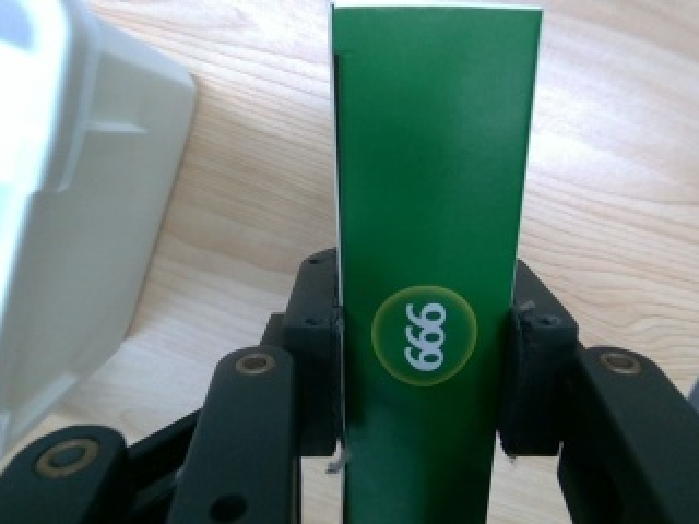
Question: Does the spot at 237,33 appear deeper in the image than the green carton at pixel 429,219? Write 1 for yes and 0 for no.
Answer: 1

Question: Determine whether the spot at 88,66 is positioned farther from the camera than the spot at 667,256. Write 1 for yes and 0 for no.
Answer: 0

Question: What's the range from the camera to the spot at 409,66?
Answer: 7.2 cm

Question: How far from the camera would you say the spot at 282,186 is?
Answer: 24.2 cm

Question: What's the camera depth reading for the spot at 221,125?
Answer: 23.6 cm

